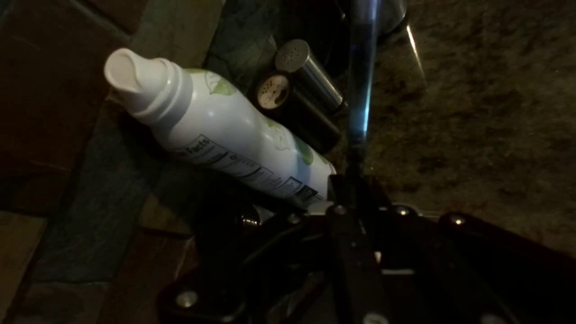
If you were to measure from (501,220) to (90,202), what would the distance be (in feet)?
0.874

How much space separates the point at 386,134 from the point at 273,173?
127 millimetres

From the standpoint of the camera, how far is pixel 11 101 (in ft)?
0.463

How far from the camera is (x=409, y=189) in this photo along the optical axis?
0.275 meters

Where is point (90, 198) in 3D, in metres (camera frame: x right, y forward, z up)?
(-0.107, 0.176, -0.019)

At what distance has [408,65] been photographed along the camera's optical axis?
1.009 ft

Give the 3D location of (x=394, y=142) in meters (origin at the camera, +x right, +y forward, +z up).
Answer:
(0.093, 0.292, 0.018)

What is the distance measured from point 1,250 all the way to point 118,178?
0.059 meters

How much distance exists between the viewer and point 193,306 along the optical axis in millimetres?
81

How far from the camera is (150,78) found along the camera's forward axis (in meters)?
0.150

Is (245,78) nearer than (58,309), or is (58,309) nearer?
(58,309)

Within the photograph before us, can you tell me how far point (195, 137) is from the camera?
16.8cm

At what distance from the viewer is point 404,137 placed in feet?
0.950

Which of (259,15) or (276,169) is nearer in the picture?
(276,169)

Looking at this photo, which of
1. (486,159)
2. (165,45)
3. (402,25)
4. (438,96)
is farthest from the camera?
(402,25)

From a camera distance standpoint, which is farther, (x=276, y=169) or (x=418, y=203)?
(x=418, y=203)

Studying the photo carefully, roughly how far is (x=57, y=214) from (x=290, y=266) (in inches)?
4.90

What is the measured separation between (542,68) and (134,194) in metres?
0.306

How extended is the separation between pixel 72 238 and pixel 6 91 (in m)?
0.078

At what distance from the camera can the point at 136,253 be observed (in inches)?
8.19

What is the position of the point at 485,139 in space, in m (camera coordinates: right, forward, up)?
(0.153, 0.258, 0.019)

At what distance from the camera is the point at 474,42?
0.284 metres

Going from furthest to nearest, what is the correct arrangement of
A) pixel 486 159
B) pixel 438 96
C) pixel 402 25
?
pixel 402 25, pixel 438 96, pixel 486 159
